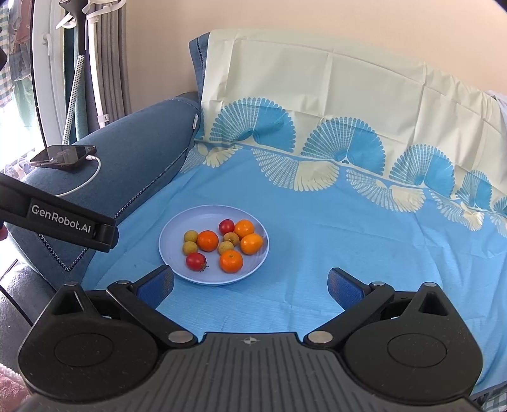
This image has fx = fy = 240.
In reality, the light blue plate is 19.0 cm wide.
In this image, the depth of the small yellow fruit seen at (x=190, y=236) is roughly 40.8 cm.
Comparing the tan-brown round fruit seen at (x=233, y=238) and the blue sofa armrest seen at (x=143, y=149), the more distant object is the blue sofa armrest.
